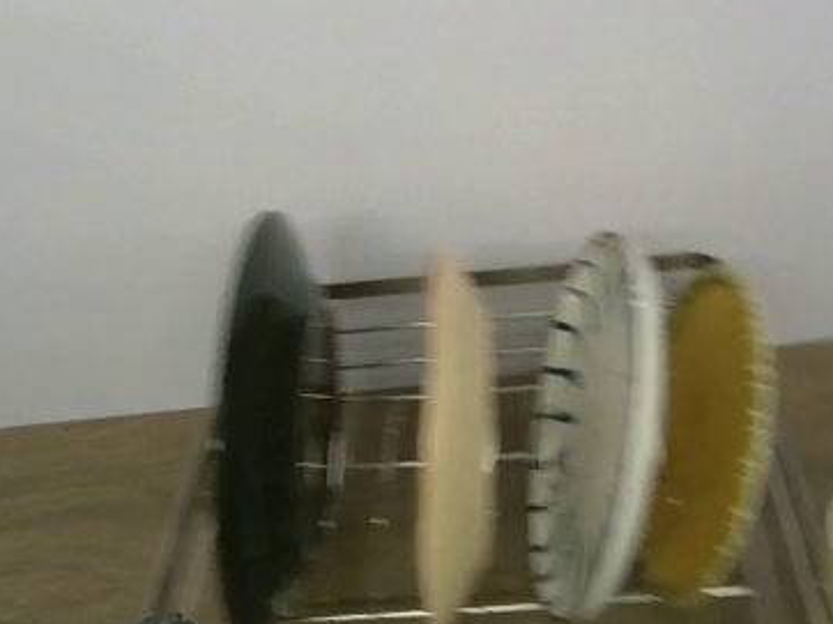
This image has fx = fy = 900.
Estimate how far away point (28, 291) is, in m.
0.582
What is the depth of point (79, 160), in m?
0.519
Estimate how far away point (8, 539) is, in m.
0.591
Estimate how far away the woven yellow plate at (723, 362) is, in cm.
42.9
